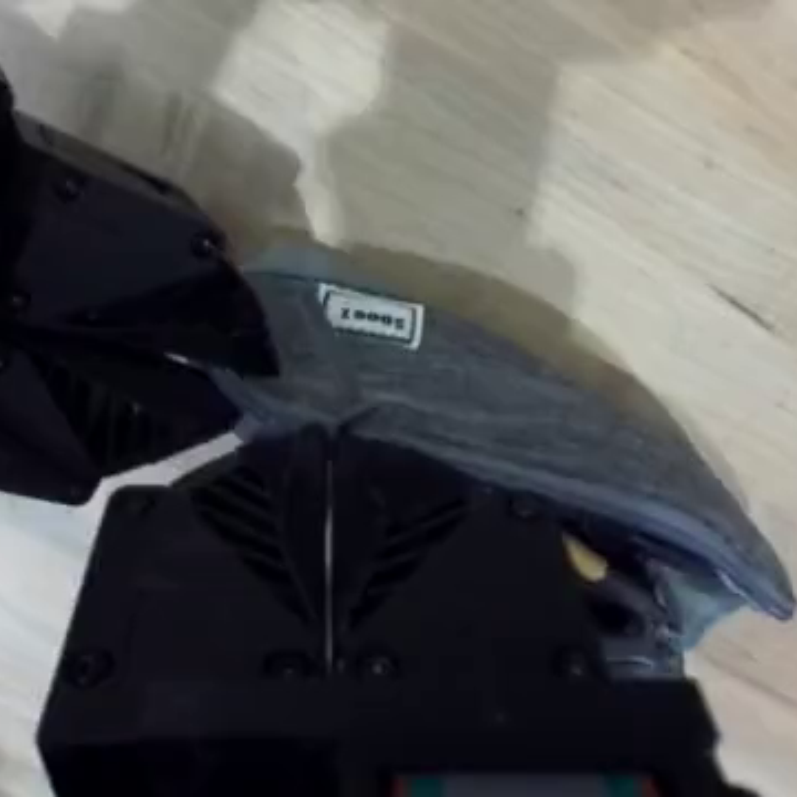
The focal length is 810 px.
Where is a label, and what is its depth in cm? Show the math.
Position in the image: (375, 317)
Endpoints: (322, 305), (421, 328)
Size in the image = sqrt((421 - 322)^2 + (328 - 305)^2) = 102 px
True size ≈ 3.4 cm
Distance = focal length * true size / size in the image = 810 * 3.4 / 102 = 27.0 cm
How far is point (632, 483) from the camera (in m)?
0.236
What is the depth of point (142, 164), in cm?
30.1
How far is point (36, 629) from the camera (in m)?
0.389
